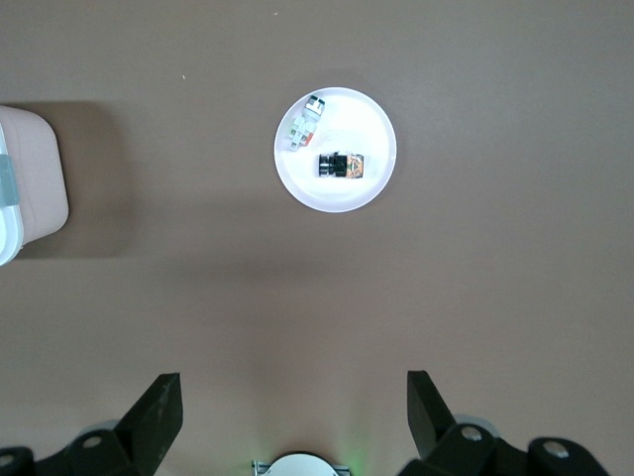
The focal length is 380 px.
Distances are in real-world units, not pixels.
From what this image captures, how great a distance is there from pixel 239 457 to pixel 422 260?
0.518 meters

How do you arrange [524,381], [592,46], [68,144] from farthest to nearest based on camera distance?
[524,381] → [68,144] → [592,46]

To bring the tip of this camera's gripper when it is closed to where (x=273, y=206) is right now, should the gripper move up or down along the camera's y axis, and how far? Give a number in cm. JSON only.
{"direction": "up", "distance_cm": 11.3}

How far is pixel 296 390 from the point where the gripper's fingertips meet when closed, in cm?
57.2

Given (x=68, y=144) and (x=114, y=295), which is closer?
(x=68, y=144)

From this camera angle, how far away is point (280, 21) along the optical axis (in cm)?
55.4

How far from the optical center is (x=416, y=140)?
1.901 ft

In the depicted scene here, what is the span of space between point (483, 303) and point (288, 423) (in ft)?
1.356

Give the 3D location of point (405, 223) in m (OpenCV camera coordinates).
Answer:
(0.137, -0.025, 0.610)

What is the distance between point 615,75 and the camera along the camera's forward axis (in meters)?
0.540

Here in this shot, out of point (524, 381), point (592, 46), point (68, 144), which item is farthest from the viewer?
point (524, 381)

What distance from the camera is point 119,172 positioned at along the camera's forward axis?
2.042ft

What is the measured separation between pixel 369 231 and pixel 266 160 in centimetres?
19.9

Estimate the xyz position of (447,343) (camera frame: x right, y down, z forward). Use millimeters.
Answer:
(218, 177, 652)

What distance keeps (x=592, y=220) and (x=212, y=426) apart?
29.48 inches

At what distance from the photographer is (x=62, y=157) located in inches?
24.53

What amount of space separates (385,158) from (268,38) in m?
0.247

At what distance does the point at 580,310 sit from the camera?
623 mm

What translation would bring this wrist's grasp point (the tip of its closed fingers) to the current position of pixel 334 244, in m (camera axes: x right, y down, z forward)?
(0.035, -0.052, 0.463)

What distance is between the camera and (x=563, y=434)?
2.223ft

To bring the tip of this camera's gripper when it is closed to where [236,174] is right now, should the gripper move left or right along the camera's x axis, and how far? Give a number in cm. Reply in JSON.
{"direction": "left", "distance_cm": 12.1}

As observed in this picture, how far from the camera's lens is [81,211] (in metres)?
0.643

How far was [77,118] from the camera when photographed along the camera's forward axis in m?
0.607

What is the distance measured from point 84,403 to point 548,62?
984mm

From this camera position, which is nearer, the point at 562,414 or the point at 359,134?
the point at 359,134

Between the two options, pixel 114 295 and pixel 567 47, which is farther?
pixel 114 295

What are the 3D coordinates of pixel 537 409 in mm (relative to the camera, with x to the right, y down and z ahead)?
(384, 298, 669)
